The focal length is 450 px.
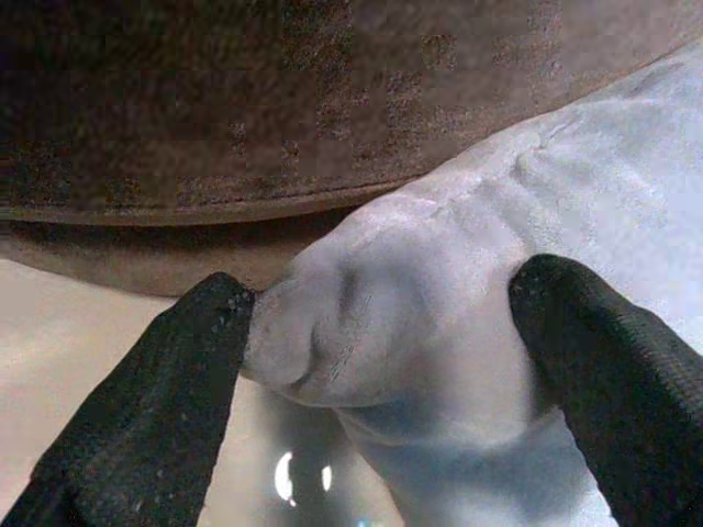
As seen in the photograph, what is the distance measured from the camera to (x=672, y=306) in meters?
0.104

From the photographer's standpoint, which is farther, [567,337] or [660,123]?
[660,123]

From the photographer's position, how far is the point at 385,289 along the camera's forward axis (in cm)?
9.9

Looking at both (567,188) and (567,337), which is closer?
(567,337)

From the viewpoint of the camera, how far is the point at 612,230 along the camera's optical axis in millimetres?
107

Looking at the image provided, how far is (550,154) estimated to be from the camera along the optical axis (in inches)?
4.69

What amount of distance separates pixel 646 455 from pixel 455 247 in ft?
0.179

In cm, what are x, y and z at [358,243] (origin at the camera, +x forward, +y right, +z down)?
(10.5, 0.1, -0.4)

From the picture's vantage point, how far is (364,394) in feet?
0.325

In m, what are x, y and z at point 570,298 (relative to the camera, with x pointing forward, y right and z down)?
(0.084, 0.042, 0.007)

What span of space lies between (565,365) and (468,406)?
23 mm

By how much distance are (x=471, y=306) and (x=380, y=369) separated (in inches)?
0.97

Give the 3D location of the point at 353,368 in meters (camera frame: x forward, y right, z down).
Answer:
(0.098, 0.000, 0.023)

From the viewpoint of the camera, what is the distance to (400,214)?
0.109m

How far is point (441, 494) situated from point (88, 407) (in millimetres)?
84

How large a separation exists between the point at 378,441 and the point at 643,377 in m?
0.061

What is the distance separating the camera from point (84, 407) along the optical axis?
0.063 meters

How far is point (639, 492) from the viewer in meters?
0.064

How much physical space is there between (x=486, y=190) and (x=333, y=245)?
4.3cm

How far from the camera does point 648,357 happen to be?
0.220 ft
